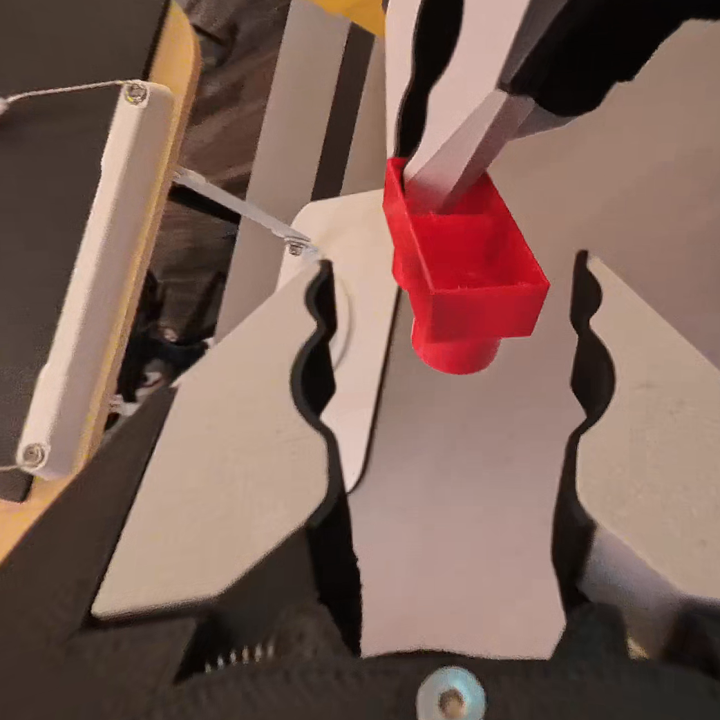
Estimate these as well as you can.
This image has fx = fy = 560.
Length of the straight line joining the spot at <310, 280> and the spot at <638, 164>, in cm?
about 21.5 cm

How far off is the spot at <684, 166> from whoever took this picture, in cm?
about 23.4 cm

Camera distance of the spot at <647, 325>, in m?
about 0.097 m

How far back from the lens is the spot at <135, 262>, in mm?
about 324 mm

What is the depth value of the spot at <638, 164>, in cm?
about 25.2 cm

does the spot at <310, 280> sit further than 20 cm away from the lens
no

